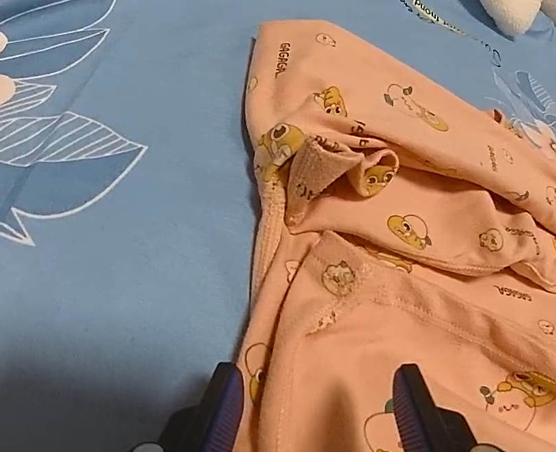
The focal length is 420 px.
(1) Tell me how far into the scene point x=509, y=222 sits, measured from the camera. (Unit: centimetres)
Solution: around 21.5 centimetres
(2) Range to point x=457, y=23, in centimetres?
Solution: around 46.2 centimetres
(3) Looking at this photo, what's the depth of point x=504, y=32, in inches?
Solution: around 19.9 inches
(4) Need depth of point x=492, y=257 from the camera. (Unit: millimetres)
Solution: around 196 millimetres
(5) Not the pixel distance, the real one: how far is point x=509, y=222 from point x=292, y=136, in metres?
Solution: around 0.135 metres
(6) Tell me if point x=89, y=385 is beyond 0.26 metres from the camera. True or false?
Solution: false
